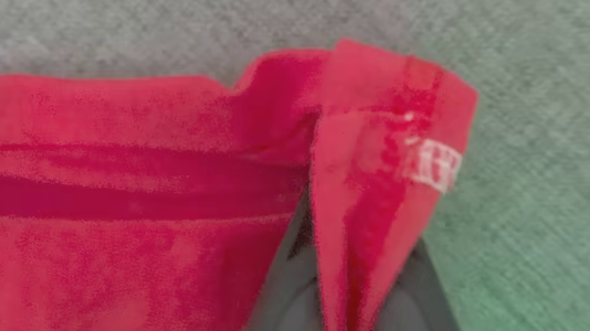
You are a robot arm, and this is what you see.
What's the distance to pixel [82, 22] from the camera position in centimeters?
9.6 centimeters
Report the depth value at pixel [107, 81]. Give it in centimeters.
9.0 centimeters
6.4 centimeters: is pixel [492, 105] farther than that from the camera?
Yes
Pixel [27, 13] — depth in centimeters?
9.6 centimeters
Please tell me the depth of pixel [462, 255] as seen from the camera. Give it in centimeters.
10.5 centimeters
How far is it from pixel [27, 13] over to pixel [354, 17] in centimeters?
5.8 centimeters
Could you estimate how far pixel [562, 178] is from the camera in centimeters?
10.2 centimeters
